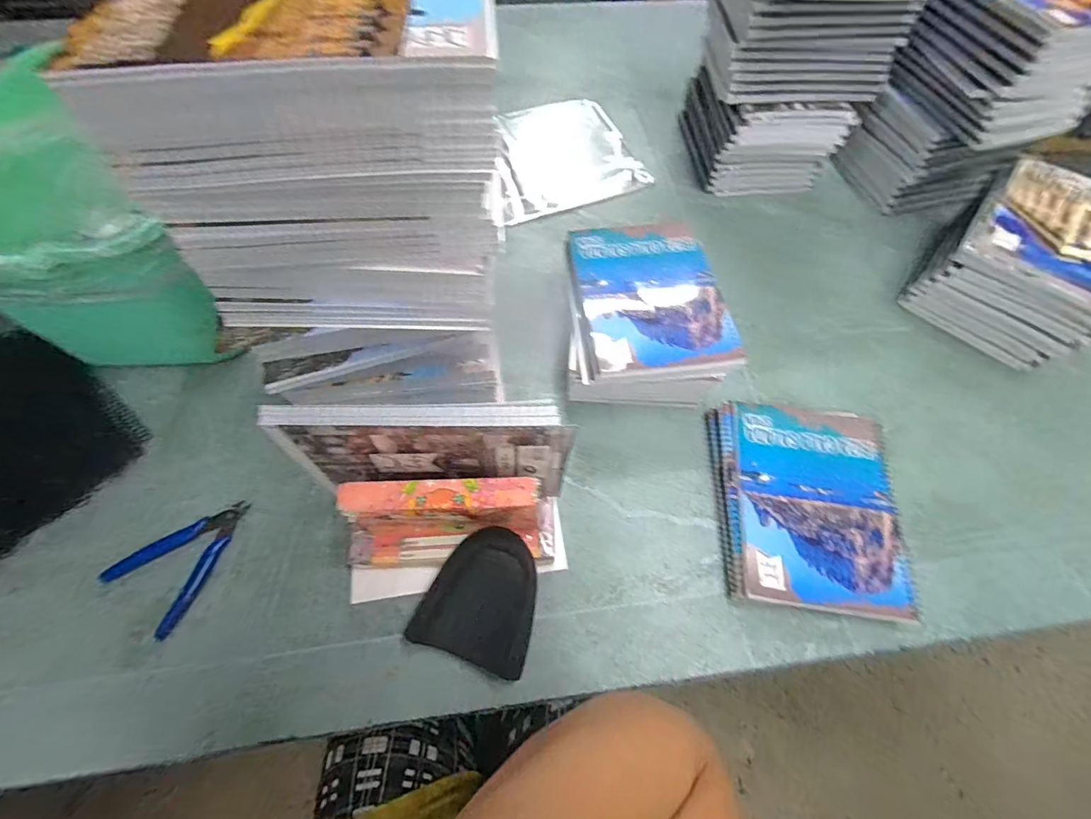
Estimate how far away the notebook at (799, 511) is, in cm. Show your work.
Edges: (811, 409), (811, 609)
Physical size ≈ 19.1 cm
Size in the image = 609 − 409 = 200 px
Focal length ≈ 480 px
Distance = focal length × physical size ÷ size in the image = 480 × 19.1 ÷ 200 = 45.8 cm
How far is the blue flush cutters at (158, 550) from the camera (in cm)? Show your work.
Edges: (99, 580), (249, 504)
Physical size ≈ 15.6 cm
Size in the image = √((249 − 99)² + (580 − 504)²) = 168 px
Distance = focal length × physical size ÷ size in the image = 480 × 15.6 ÷ 168 = 44.6 cm
